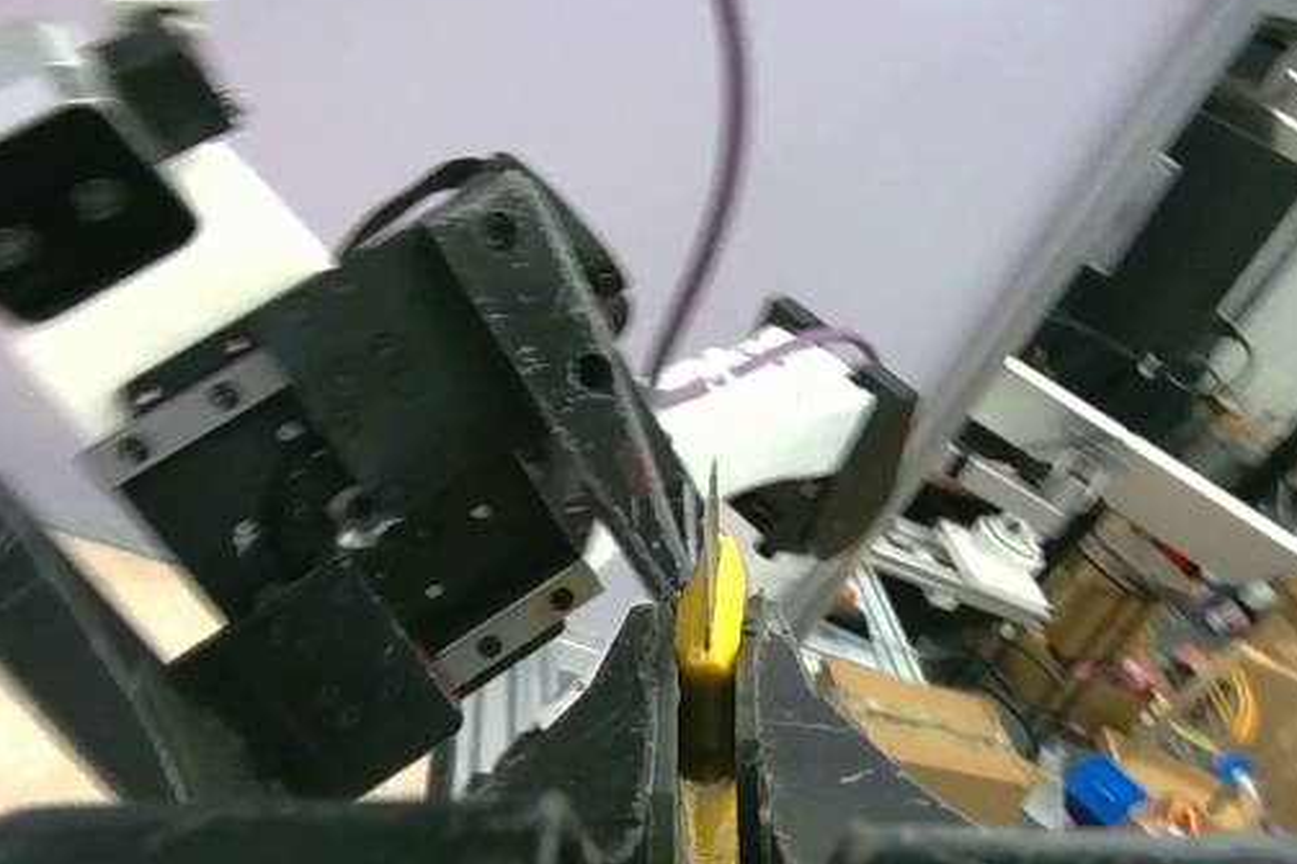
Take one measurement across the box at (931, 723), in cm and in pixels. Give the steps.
True size ≈ 18.3 cm
Edge pixels: (859, 666), (1025, 797)
Size in the image = sqrt((1025 - 859)^2 + (797 - 666)^2) = 211 px
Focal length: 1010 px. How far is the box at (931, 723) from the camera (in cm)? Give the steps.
Depth = focal length * true size / size in the image = 1010 * 18.3 / 211 = 87.6 cm
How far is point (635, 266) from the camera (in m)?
0.80
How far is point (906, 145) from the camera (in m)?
0.78
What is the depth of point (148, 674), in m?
0.18
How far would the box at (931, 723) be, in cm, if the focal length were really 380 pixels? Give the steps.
Depth = focal length * true size / size in the image = 380 * 18.3 / 211 = 33.0 cm
